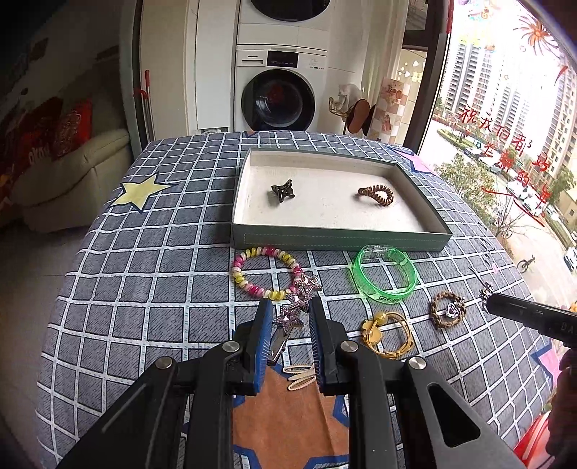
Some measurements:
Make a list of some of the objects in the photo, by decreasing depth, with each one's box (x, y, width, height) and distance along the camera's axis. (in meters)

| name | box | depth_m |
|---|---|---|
| white washing machine | [234, 45, 94, 87] | 1.113 |
| brown braided hair tie | [358, 185, 35, 21] | 0.324 |
| white shallow box | [232, 148, 220, 104] | 0.313 |
| black hair claw clip | [271, 179, 24, 24] | 0.307 |
| colorful beaded bracelet | [232, 246, 71, 55] | 0.214 |
| green plastic bracelet | [352, 245, 65, 59] | 0.202 |
| brown braided hair tie | [430, 291, 36, 38] | 0.201 |
| beige hair clip | [282, 364, 34, 27] | 0.157 |

